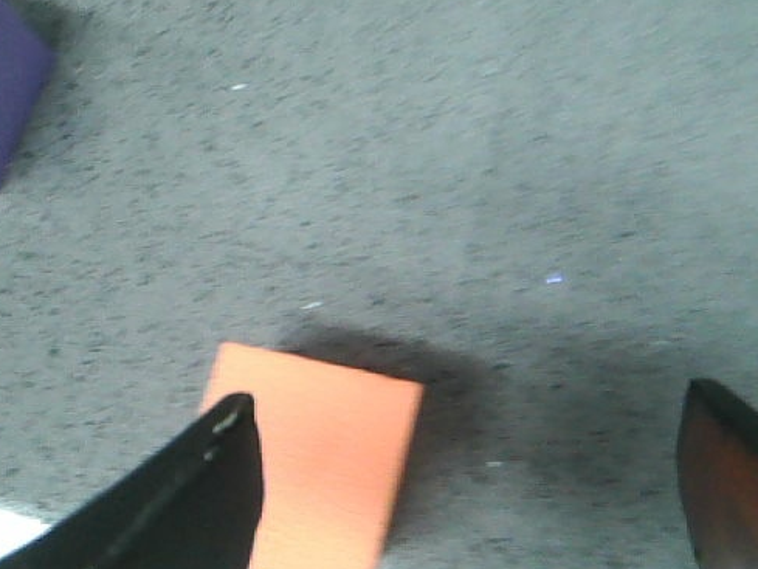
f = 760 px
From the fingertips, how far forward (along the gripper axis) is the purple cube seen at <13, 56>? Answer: 0.187 m along the approach axis.
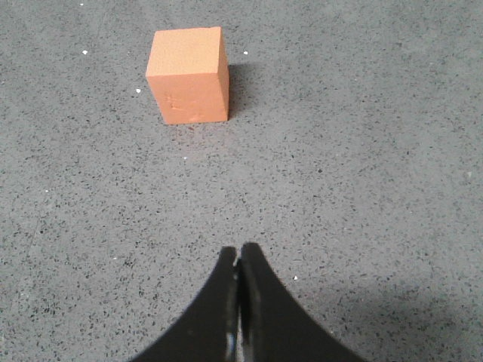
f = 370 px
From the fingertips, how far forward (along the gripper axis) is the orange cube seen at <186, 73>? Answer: 0.213 m along the approach axis.
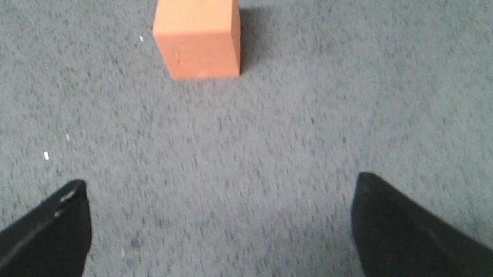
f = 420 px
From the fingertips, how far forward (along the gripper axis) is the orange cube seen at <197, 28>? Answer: 0.209 m along the approach axis.
